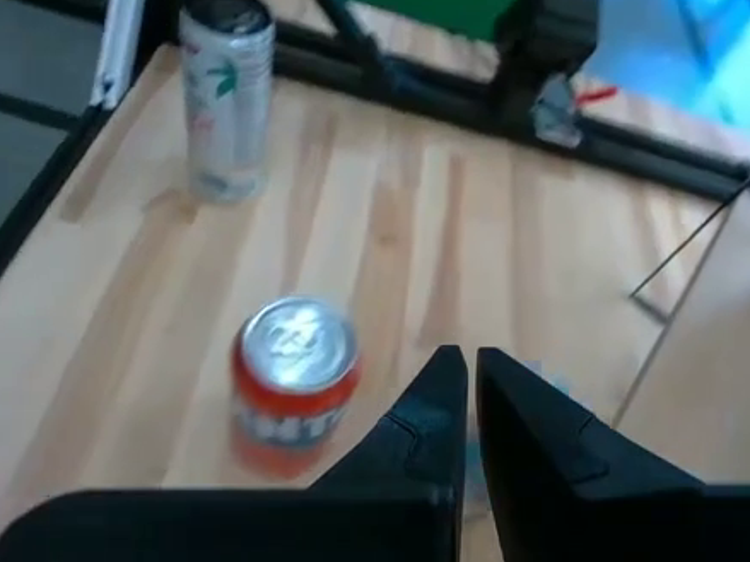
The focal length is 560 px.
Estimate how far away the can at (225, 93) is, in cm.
36.7
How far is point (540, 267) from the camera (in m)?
0.521
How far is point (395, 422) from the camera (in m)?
0.073
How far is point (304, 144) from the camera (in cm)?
52.2
